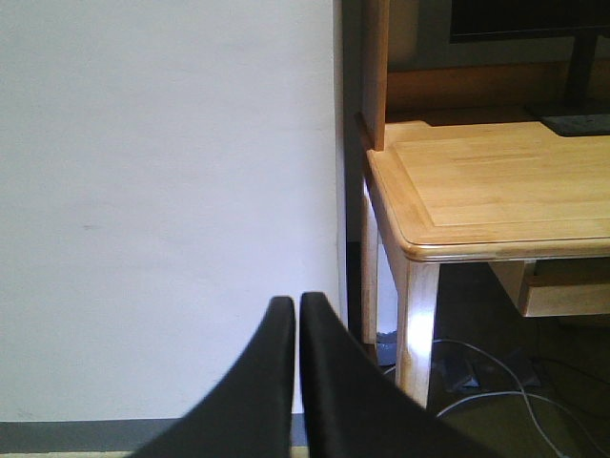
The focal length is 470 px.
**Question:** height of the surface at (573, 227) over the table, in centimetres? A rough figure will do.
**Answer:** 0 cm

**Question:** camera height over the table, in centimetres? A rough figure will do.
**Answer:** 29 cm

